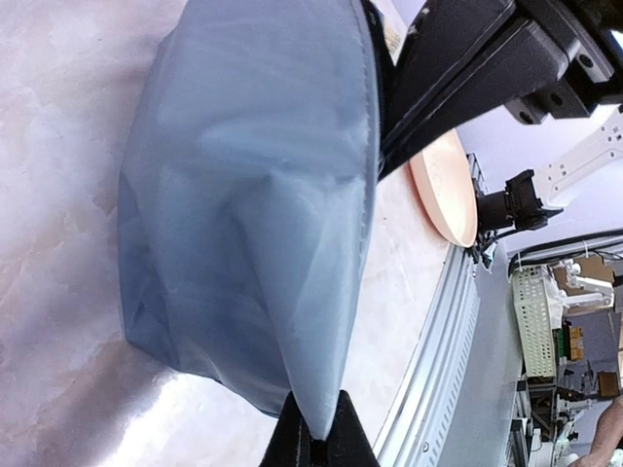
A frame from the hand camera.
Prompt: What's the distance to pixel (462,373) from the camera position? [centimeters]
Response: 38.2 centimeters

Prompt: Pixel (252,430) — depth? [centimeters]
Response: 15.4 centimeters

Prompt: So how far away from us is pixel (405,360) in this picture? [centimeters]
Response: 28.2 centimeters

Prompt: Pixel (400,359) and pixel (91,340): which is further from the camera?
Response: Pixel (400,359)

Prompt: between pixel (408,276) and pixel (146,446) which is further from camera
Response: Pixel (408,276)

